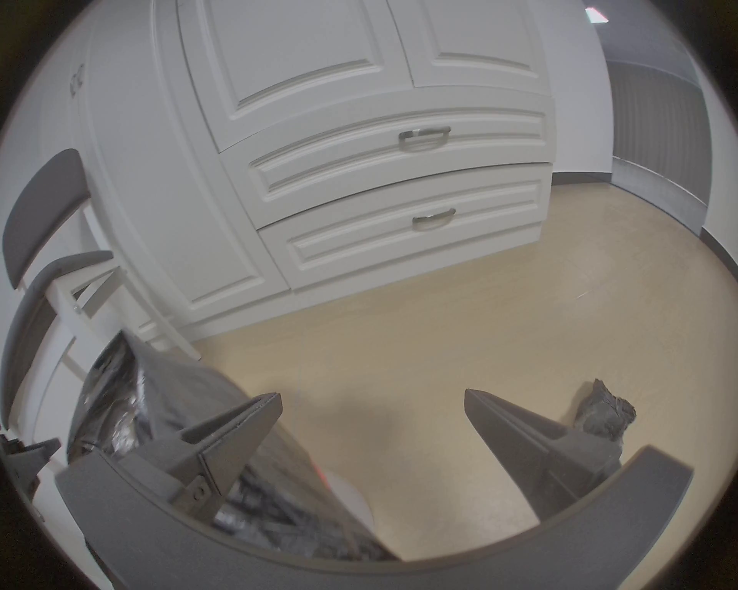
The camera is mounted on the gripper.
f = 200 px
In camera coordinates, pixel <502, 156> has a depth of 35 cm.
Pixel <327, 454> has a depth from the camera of 27 cm.
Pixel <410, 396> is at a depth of 32 cm.
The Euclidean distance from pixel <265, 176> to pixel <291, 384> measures 43 cm.
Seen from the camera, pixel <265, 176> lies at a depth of 33 cm.
